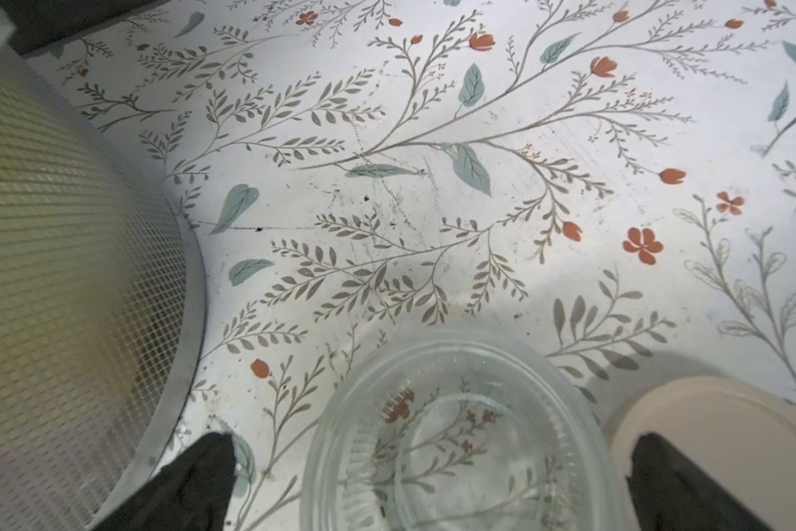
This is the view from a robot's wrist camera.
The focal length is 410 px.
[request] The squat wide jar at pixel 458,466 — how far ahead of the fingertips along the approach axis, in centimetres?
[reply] Approx. 3.9 cm.
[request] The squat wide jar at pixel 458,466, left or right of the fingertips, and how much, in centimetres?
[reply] It's 0.8 cm right.
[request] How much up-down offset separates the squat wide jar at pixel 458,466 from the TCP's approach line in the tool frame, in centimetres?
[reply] Around 5.9 cm down, I think.
